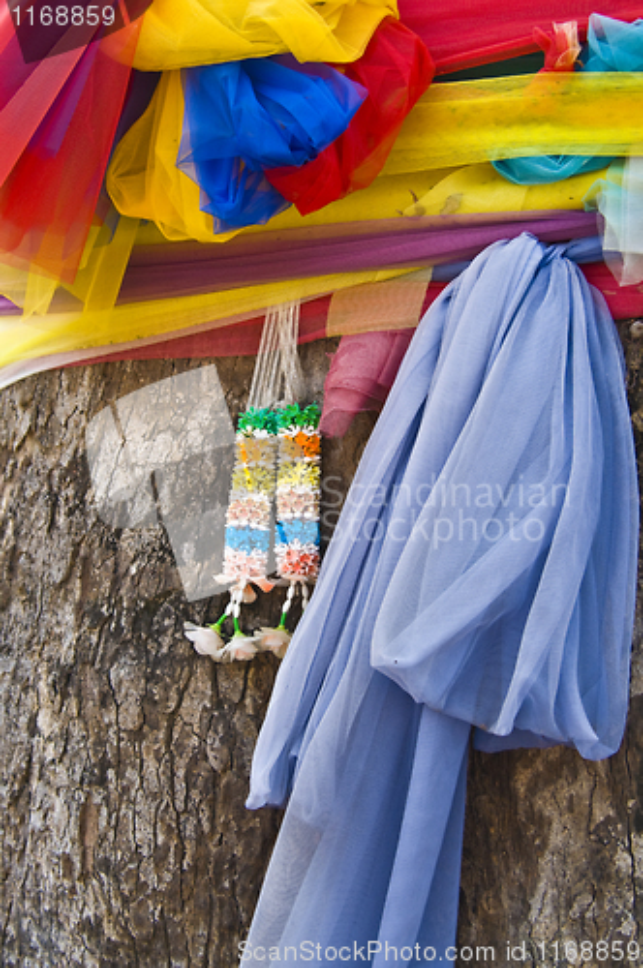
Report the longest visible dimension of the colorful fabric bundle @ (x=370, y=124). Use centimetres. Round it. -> 21 cm
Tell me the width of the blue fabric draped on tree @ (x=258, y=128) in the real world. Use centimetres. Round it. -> 17 cm
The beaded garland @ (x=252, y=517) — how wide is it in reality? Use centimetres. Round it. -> 10 cm
